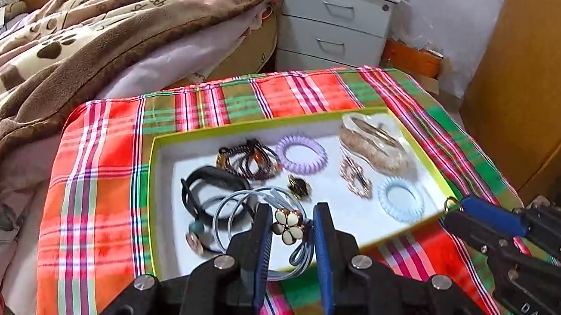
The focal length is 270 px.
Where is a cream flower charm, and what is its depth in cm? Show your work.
Location: (286, 226)
Edge pixels: (287, 209), (287, 245)
Apparent size = 245 - 209 = 36 px
Real size: about 1.7 cm
Distance = focal length * real size / apparent size = 270 * 1.7 / 36 = 12.8 cm
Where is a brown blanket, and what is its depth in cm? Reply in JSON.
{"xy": [171, 7], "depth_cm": 52.5}
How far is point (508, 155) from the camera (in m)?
0.770
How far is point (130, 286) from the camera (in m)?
0.061
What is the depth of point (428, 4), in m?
1.045
